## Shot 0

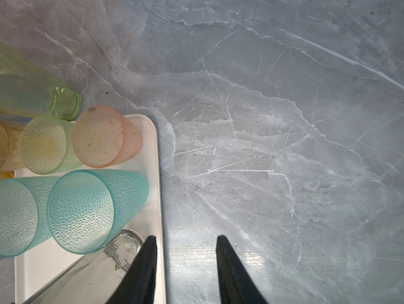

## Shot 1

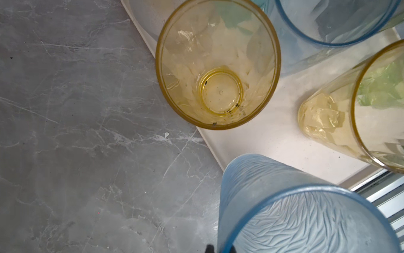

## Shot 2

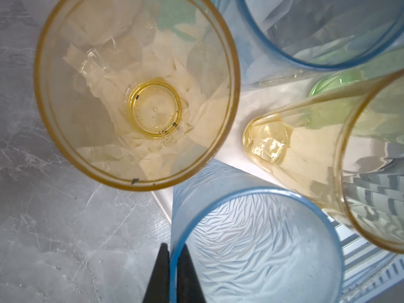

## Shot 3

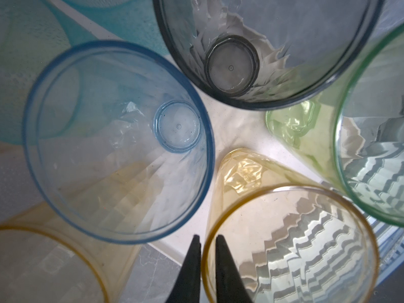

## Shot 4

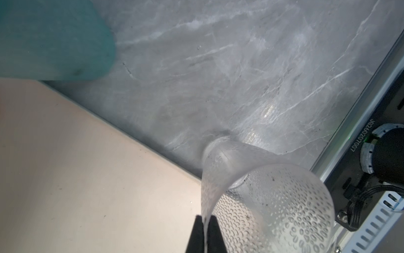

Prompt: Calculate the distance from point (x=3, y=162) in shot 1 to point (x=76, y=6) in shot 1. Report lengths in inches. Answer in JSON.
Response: {"estimate_in": 9.3}

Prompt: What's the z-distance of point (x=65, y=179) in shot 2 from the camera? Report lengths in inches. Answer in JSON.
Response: {"estimate_in": 7.9}

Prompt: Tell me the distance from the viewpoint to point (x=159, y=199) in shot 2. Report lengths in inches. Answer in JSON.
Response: {"estimate_in": 8.7}

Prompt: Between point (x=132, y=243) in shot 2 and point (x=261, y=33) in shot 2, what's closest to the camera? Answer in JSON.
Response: {"estimate": "point (x=261, y=33) in shot 2"}

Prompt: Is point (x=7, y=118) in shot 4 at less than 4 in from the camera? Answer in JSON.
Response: {"estimate": false}

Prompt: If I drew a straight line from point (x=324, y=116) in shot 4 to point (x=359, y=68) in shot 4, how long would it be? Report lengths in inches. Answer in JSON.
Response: {"estimate_in": 2.6}

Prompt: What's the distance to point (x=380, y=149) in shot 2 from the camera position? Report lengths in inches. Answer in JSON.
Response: {"estimate_in": 10.4}

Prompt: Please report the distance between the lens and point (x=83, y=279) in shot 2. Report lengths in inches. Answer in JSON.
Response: {"estimate_in": 8.6}

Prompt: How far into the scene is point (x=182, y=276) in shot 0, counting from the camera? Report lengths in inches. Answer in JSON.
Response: {"estimate_in": 10.8}

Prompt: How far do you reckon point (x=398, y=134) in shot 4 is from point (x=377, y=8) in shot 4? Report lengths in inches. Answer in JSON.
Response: {"estimate_in": 5.3}

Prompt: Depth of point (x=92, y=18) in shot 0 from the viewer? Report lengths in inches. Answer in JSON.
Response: {"estimate_in": 11.7}

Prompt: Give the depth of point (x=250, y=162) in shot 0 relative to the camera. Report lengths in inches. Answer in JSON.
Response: {"estimate_in": 10.7}

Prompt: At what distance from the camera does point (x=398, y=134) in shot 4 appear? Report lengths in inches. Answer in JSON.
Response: {"estimate_in": 6.7}

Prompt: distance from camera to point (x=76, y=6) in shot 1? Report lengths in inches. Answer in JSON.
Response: {"estimate_in": 12.0}

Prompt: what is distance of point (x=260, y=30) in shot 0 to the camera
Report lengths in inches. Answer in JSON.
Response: {"estimate_in": 10.9}

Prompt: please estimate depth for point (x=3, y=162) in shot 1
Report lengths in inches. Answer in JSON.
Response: {"estimate_in": 12.6}

